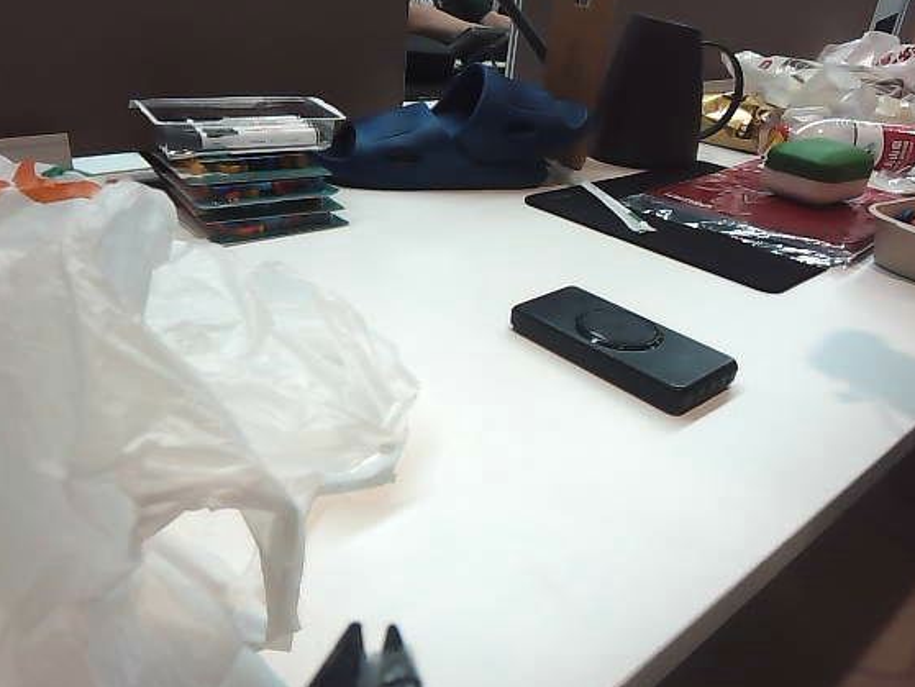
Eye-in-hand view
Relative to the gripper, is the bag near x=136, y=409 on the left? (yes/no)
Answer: yes
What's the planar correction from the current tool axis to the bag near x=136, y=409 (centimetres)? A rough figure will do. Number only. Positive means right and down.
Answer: -8, 3
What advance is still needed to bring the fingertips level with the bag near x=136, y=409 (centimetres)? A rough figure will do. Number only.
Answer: 11
